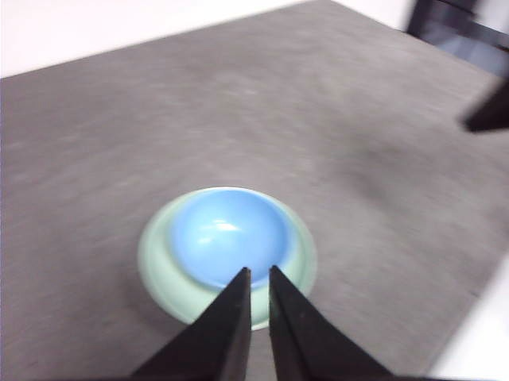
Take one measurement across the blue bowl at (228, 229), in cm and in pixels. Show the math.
Real size ~ 15.1 cm
Edges: (169, 238), (295, 238)
Size in the image = 295 - 169 = 126 px
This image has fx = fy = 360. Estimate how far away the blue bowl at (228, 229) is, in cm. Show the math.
Distance from the camera = focal length * real size / size in the image = 360 * 15.1 / 126 = 43.1 cm
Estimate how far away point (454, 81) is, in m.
0.833
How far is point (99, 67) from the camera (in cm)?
71.2
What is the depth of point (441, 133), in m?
0.683
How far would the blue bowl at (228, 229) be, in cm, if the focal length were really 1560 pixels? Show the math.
Distance from the camera = focal length * real size / size in the image = 1560 * 15.1 / 126 = 187.0 cm
